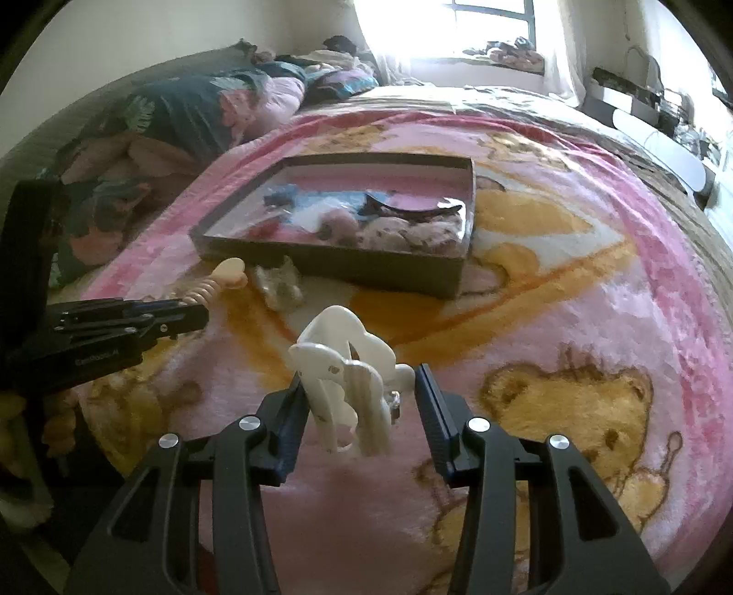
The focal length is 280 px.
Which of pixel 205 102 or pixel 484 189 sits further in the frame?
pixel 205 102

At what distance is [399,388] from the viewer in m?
0.107

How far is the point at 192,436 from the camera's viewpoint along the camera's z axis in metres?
0.155

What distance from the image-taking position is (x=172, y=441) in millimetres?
59

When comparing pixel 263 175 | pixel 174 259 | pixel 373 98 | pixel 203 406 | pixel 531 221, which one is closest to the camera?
pixel 203 406

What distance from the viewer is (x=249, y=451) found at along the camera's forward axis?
0.210ft

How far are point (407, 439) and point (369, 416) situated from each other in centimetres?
6.3

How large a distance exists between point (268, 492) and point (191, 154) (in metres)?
0.666

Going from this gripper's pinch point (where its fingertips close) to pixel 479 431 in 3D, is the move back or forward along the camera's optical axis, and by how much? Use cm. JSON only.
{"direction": "back", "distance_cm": 6.1}

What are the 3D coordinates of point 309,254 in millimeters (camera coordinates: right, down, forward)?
(-45, -38, 227)

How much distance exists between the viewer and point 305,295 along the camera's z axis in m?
0.235

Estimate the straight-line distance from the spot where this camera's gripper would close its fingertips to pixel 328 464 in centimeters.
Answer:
6.0

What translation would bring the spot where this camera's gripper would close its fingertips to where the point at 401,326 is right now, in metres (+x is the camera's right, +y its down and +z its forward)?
(0.026, -0.018, 0.073)

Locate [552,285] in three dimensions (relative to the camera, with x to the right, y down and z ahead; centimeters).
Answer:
(16.6, -1.3, 20.7)

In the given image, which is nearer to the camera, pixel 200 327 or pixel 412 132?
pixel 200 327

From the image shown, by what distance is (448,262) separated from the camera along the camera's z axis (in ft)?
0.625

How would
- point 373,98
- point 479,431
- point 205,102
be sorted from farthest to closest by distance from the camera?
point 373,98, point 205,102, point 479,431

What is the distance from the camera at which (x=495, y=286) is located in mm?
218

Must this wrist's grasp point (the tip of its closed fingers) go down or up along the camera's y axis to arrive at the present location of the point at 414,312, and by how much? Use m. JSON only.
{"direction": "up", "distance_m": 0.028}

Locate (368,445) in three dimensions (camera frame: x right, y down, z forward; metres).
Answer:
(0.002, 0.058, 0.103)

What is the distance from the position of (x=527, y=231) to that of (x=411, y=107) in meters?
0.800

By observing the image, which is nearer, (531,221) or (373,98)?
(531,221)

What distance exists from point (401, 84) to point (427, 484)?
2596 mm

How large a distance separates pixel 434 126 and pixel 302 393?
66.3 centimetres

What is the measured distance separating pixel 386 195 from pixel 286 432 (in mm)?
317

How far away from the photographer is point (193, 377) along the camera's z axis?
184 millimetres

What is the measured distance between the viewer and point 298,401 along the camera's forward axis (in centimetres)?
9.2
